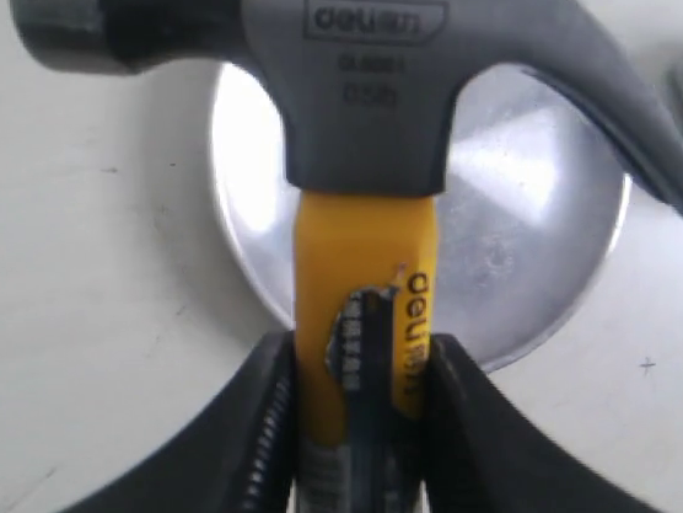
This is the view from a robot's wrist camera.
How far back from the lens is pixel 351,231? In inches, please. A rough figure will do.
Roughly 3 in.
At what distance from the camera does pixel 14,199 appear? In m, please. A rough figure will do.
Roughly 0.23 m.
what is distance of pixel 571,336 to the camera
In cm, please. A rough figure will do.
Roughly 30 cm.
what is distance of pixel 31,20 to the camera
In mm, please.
Roughly 78 mm.
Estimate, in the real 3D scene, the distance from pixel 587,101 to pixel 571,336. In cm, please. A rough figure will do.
Roughly 24 cm.
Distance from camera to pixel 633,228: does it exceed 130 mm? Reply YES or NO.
YES.
